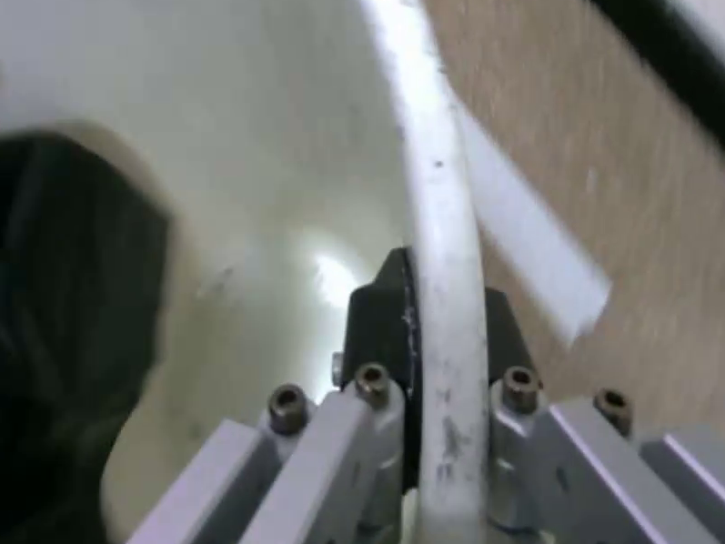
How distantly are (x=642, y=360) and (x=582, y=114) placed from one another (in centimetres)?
17.0

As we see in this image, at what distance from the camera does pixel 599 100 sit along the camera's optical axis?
1.276 ft

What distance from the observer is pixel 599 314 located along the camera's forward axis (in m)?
0.35

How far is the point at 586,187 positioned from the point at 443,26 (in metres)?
0.17

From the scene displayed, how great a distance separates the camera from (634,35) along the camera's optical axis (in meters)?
0.39

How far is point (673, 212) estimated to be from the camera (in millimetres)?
367

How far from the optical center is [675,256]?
0.36 m

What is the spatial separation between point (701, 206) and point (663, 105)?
7.7cm

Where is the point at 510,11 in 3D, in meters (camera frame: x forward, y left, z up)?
(0.409, -0.142, 0.188)

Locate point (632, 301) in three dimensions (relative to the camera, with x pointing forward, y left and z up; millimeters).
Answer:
(355, -226, -19)

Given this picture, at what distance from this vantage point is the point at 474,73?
0.40 meters

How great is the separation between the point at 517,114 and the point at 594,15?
4.47 inches

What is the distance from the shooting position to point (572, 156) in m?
0.38

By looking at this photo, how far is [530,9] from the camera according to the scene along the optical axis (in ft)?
1.34

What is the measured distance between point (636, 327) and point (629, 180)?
9.8 cm

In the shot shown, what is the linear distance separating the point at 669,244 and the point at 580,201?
3.14 inches

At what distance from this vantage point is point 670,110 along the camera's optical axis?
0.38 meters

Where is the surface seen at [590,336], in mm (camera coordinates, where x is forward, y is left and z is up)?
(352, -188, -40)
